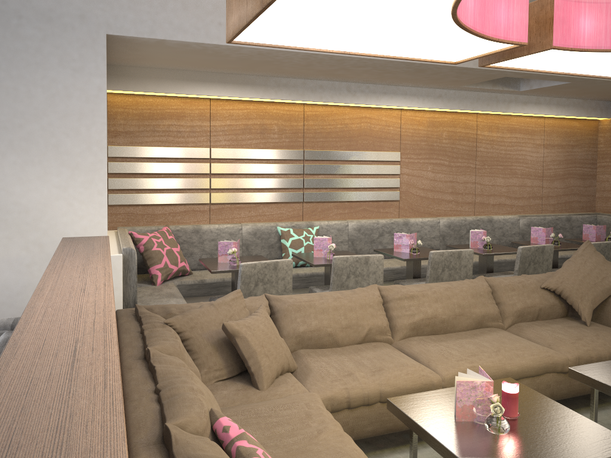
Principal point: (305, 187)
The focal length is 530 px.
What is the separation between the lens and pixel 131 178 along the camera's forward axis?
4522 millimetres

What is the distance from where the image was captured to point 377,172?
17.6ft

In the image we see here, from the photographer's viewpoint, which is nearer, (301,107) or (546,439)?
(546,439)

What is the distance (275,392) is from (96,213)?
1.66 m

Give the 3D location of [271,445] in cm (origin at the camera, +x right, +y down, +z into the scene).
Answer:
(-12, 92, 187)

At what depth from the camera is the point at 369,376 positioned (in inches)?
99.3

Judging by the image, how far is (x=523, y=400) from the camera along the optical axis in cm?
222

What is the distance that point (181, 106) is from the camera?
4659 mm

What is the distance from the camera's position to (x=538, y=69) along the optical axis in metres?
2.76

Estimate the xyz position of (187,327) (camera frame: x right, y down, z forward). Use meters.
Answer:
(-0.55, 0.65, 2.44)

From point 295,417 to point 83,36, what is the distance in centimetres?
249

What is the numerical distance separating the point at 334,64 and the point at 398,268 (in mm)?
1975

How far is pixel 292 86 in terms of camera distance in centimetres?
482

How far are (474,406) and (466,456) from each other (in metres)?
0.27

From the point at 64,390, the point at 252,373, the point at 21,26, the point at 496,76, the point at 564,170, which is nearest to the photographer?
the point at 64,390

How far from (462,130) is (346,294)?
333 cm

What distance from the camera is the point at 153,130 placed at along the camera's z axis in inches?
180

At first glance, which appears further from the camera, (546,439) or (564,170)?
(564,170)

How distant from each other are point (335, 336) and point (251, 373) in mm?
627

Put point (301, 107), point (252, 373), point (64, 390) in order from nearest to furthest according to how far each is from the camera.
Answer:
point (64, 390) → point (252, 373) → point (301, 107)

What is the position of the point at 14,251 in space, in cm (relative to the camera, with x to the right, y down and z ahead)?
(-171, 38, 310)

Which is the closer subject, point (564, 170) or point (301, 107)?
point (301, 107)

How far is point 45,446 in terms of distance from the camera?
2.36ft
